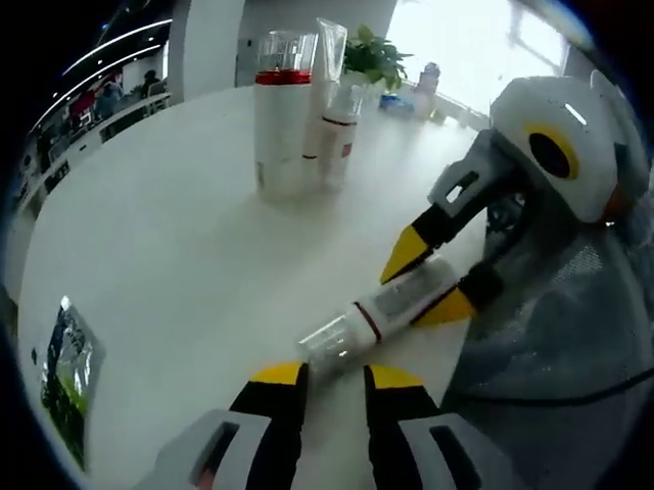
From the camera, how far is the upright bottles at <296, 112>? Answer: Approximately 13.9cm.
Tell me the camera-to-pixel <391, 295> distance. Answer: Approximately 13.1cm.
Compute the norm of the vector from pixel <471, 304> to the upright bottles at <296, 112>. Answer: Approximately 18.8cm.
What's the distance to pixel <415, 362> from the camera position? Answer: Approximately 13.7cm.
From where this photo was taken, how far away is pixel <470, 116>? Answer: Approximately 132.6cm.
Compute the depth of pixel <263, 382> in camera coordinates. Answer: Approximately 7.9cm.
